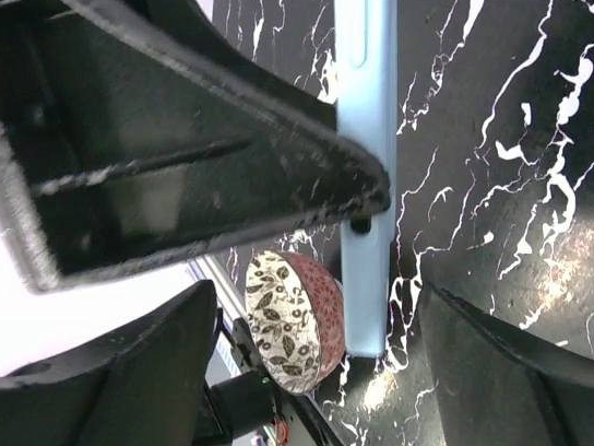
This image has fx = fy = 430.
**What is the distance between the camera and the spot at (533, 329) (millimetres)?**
It's 216 mm away.

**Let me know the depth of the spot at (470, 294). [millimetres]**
Looks like 247 mm.

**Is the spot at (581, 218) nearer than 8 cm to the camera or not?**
no

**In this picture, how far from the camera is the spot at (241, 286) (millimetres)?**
It's roughly 538 mm from the lens.

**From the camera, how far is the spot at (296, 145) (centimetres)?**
That's 9.7 cm.

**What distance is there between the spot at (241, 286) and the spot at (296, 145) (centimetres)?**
About 45.6 cm apart.

